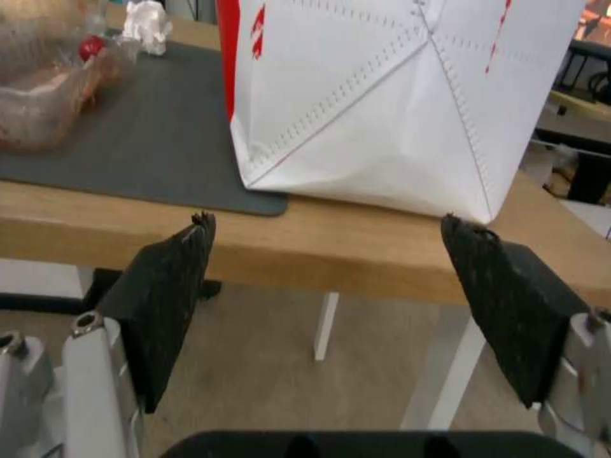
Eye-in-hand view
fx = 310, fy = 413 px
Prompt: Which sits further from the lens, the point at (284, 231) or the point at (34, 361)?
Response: the point at (284, 231)

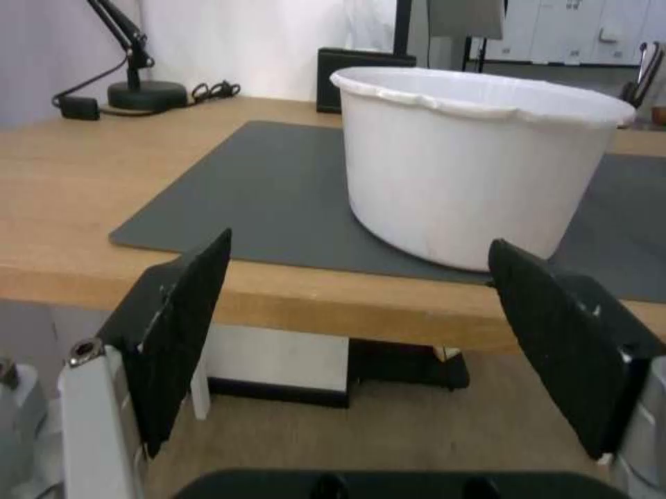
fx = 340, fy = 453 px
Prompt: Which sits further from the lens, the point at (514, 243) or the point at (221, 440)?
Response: the point at (221, 440)

